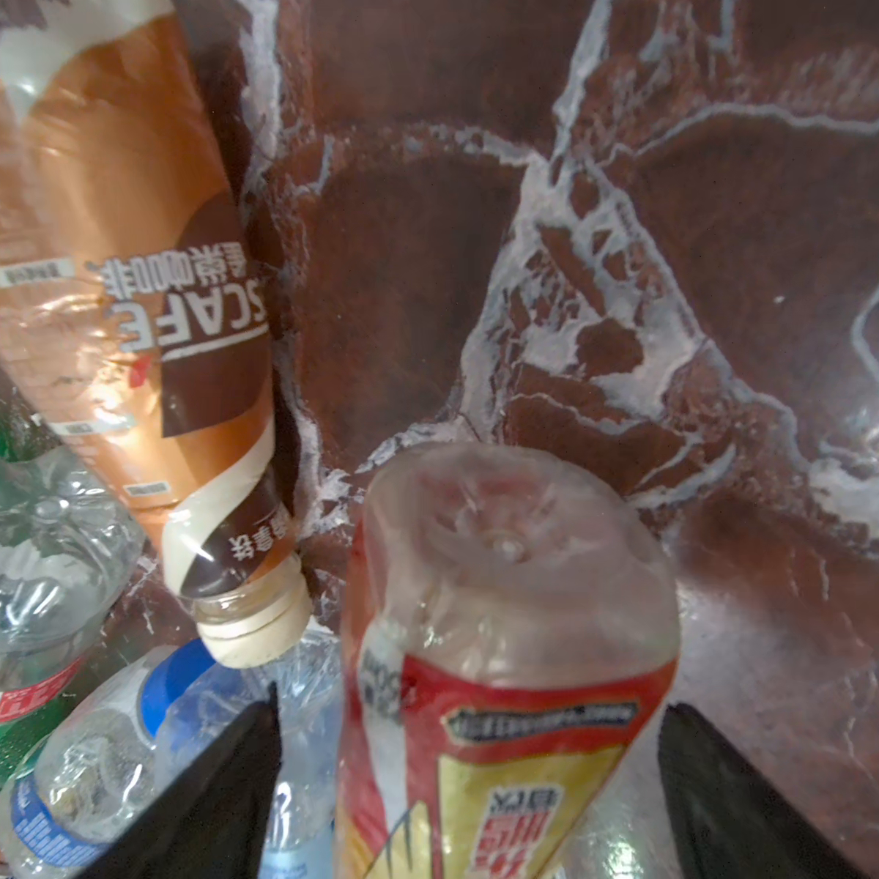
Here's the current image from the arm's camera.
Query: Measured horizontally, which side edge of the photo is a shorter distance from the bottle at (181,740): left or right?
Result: left
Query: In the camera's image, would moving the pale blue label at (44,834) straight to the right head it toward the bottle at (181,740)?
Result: yes
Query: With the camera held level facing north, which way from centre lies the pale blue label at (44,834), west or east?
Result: west
